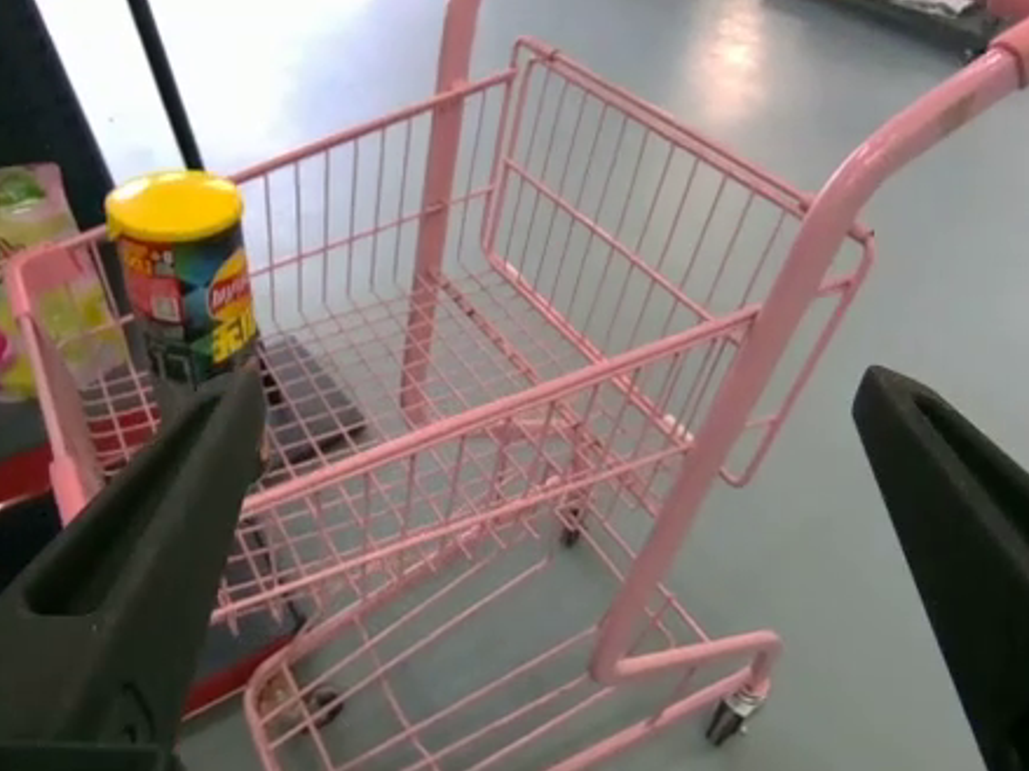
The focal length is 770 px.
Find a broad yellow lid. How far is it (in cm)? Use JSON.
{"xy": [174, 207], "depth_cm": 41.0}
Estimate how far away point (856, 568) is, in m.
1.19
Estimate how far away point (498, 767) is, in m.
0.98
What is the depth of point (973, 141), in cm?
217.3
